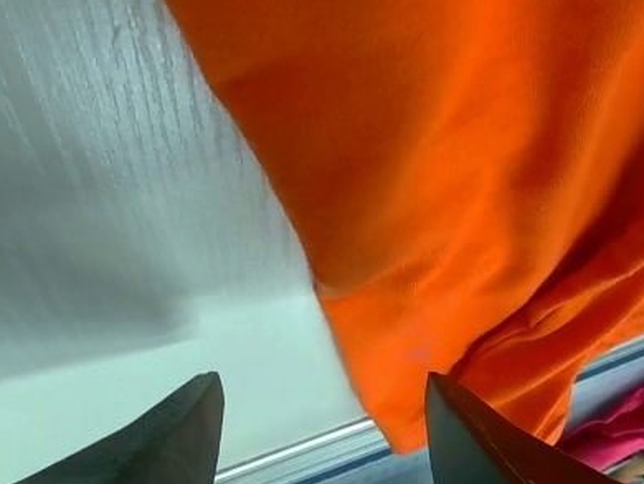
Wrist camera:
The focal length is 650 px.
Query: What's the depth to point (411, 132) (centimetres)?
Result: 11.2 centimetres
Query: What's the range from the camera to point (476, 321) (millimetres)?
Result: 206 millimetres
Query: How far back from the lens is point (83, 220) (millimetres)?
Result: 108 millimetres
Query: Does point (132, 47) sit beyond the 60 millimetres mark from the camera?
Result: yes
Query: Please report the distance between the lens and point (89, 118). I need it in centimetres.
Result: 9.2 centimetres
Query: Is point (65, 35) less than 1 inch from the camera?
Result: no
